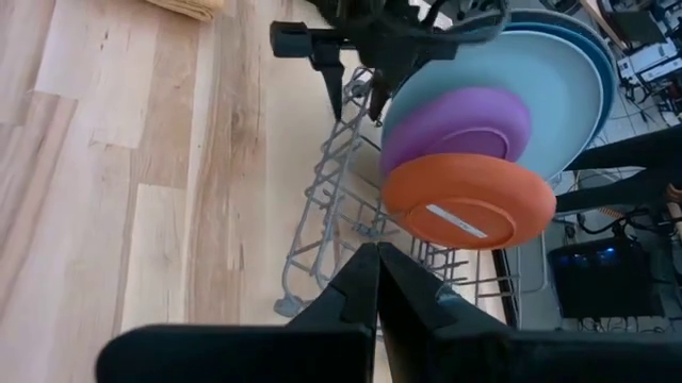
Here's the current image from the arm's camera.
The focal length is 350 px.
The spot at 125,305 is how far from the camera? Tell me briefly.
Looking through the camera, the spot at 125,305 is about 29.2 cm away.
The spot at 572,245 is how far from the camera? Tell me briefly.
Looking through the camera, the spot at 572,245 is about 225.2 cm away.
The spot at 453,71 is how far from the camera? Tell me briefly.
Looking through the camera, the spot at 453,71 is about 32.7 cm away.
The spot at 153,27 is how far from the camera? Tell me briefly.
Looking through the camera, the spot at 153,27 is about 38.0 cm away.
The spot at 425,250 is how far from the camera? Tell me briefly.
Looking through the camera, the spot at 425,250 is about 53.3 cm away.
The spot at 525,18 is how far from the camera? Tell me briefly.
Looking through the camera, the spot at 525,18 is about 30.3 cm away.
